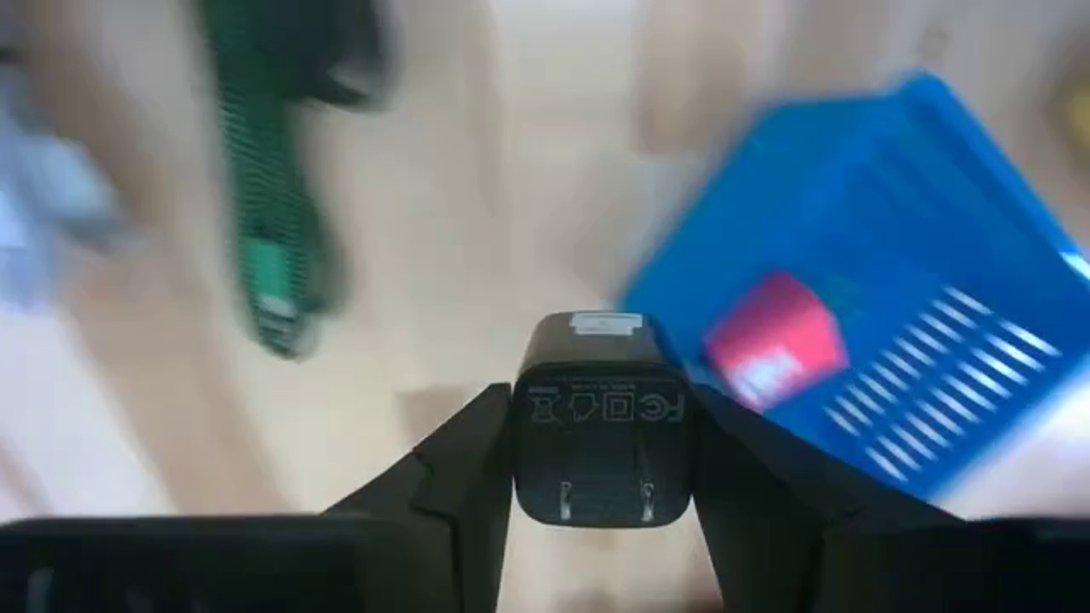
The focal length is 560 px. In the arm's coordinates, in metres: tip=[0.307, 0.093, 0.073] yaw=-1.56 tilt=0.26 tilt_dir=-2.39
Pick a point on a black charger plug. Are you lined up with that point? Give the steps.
Black charger plug: pixel (600, 383)
Spot straight below the gripper: (600, 405)
Gap right in the picture ≈ -0.005 m
Gap up in the picture ≈ 0.017 m
Picture right, in the arm's axes = (cos(yaw), sin(yaw)) = (cos(-1.56), sin(-1.56)) = (0.011, -1.000)
Picture up, in the arm's axes = (-sin(yaw), cos(yaw)) = (1.000, 0.011)
Move = gap right * picture right + gap up * picture up = -0.005 * (0.011, -1.000) + 0.017 * (1.000, 0.011) = (0.017, 0.005) m
Target = tip + move = (0.307, 0.093) + (0.017, 0.005) = (0.324, 0.098) m
Distance to move = sqrt(0.017^2 + 0.005^2) = 0.018 m
Lined up (within 0.02 m)? 0.018 < 0.02, so yes
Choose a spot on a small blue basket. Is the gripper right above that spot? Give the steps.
Small blue basket: pixel (886, 271)
Spot straight below the gripper: (600, 405)
Gap right in the picture ≈ 0.143 m
Gap up in the picture ≈ -0.029 m, ignoring height (the point only appears above the landing spot because of the viewpoint)
Picture right, in the arm's axes = (cos(yaw), sin(yaw)) = (cos(-1.56), sin(-1.56)) = (0.011, -1.000)
Picture up, in the arm's axes = (-sin(yaw), cos(yaw)) = (1.000, 0.011)
Move = gap right * picture right + gap up * picture up = 0.143 * (0.011, -1.000) + (-0.029) * (1.000, 0.011) = (-0.027, -0.143) m
Target = tip + move = (0.307, 0.093) + (-0.027, -0.143) = (0.280, -0.050) m
Distance to move = sqrt((-0.027)^2 + (-0.143)^2) = 0.146 m
Lined up (within 0.02 m)? 0.146 >= 0.02, so no
